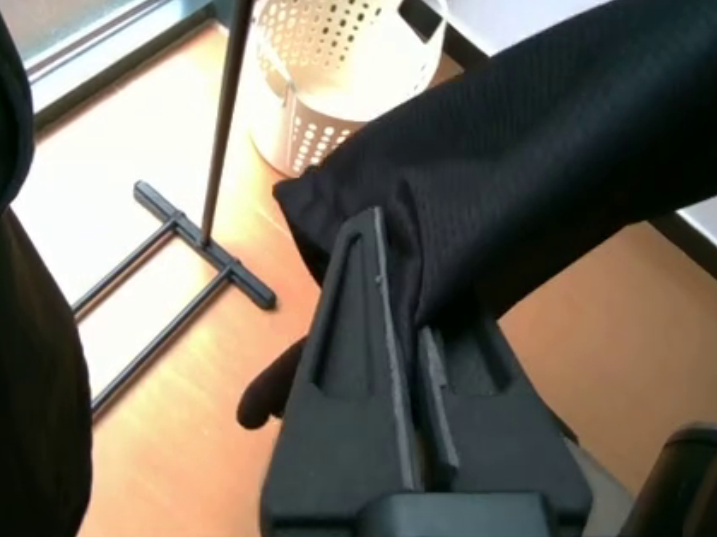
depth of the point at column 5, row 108 As far as I can tell, the point at column 5, row 108 is 19.4 centimetres from the camera.
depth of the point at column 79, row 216 As far as I can tell, the point at column 79, row 216 is 112.6 centimetres from the camera.
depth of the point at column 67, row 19 As far as I can tell, the point at column 67, row 19 is 112.5 centimetres from the camera.
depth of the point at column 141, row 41 As far as I can tell, the point at column 141, row 41 is 124.6 centimetres from the camera.
